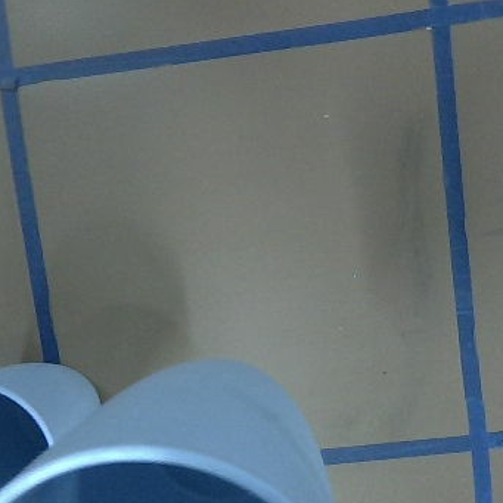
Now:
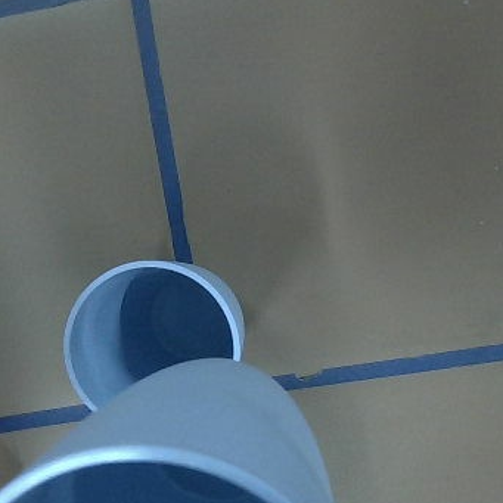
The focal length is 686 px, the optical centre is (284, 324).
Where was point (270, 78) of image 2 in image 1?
[136, 180]
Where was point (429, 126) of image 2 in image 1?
[291, 233]
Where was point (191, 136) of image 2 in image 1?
[57, 232]
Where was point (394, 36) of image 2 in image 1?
[257, 145]
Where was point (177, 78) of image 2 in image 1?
[45, 176]
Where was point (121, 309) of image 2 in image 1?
out of view
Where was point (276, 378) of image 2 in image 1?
hidden
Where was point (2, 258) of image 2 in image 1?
out of view
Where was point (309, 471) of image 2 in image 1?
moved
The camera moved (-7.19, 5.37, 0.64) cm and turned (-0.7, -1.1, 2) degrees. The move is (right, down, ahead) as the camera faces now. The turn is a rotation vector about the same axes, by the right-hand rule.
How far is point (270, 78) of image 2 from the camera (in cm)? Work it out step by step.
Match in image 1: (136, 180)
Lens distortion: small
Corrected for the turn = (136, 180) rotated by (0.7, 1.1, -2) degrees = (144, 177)
Disparity in x = 144 - 270 = -126 px
Pixels from centre = 144 - 284 = -140 px
Depth = (focal length · move right - pixels from centre · move ahead) / disparity = (686 · (-7.19) - (-140) · 0.64) / (-126) = (-4932.34 - (-89.6)) / (-126) = -4842.74 / (-126) = 38.4 cm
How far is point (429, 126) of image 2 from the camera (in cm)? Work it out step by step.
Match in image 1: (291, 233)
Lens distortion: small
Corrected for the turn = (291, 233) rotated by (0.7, 1.1, -2) degrees = (301, 224)
Disparity in x = 301 - 429 = -128 px
Pixels from centre = 301 - 284 = 17 px
Depth = (focal length · move right - pixels from centre · move ahead) / disparity = (686 · (-7.19) - 17 · 0.64) / (-128) = (-4932.34 - 10.88) / (-128) = -4943.22 / (-128) = 38.6 cm
